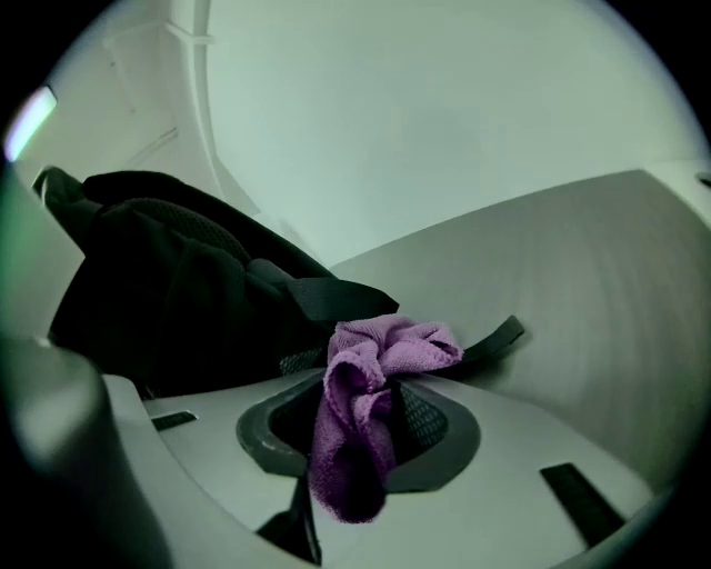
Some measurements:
[request] Between pixel (446, 156) and pixel (283, 397), what's the distance (inches)?
[reply] roughly 16 in
[request] Of pixel (371, 157) and pixel (443, 291), which lies nearer to the camera?
[reply] pixel (443, 291)
[request] Estimate depth: the cloth at (371, 400). Give it in inches.
[reply] roughly 3 in
[request] Range to pixel (454, 202) (inches)?
[reply] roughly 12 in
[request] For this image, determine the depth of pixel (446, 156). Give it in inches.
[reply] roughly 10 in
